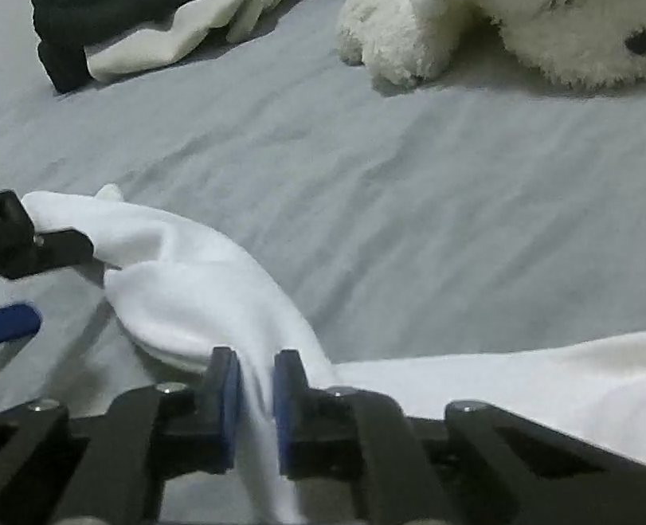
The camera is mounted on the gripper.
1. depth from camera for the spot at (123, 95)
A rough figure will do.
roughly 0.58m
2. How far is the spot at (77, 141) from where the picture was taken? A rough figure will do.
roughly 0.51m
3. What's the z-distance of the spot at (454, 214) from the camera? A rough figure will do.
roughly 0.23m
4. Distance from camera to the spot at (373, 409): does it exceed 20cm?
no
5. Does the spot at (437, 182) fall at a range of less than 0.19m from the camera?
no
